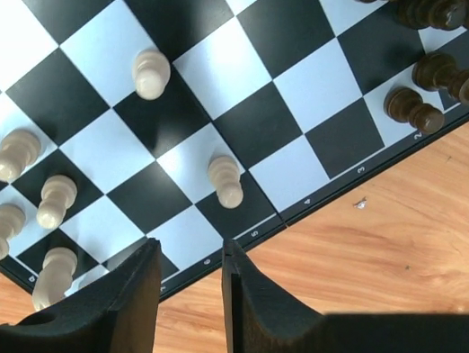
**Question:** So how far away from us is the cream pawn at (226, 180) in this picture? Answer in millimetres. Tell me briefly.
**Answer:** The camera sees the cream pawn at (226, 180) at a depth of 174 mm.

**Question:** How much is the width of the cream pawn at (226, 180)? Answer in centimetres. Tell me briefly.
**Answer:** The cream pawn at (226, 180) is approximately 1.3 cm in width.

